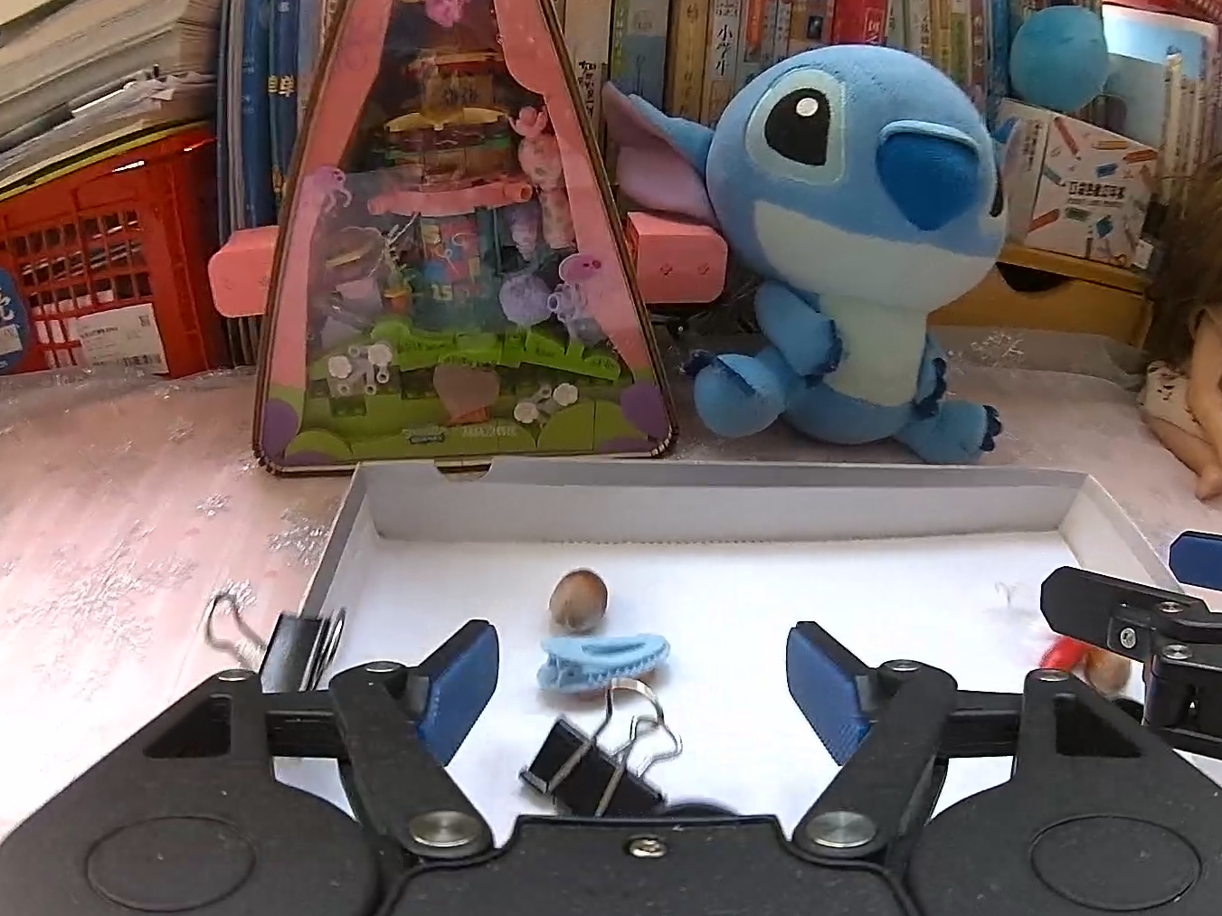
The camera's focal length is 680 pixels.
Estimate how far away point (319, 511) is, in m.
0.246
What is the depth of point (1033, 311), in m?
0.394
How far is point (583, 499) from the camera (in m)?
0.233
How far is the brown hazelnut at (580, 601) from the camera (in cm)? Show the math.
Actual size ≈ 1.8 cm
Edges: (549, 601), (608, 601)
Size in pixels = 608 - 549 = 59 px
Depth = focal length * actual size / size in pixels = 680 * 1.8 / 59 = 20.7 cm
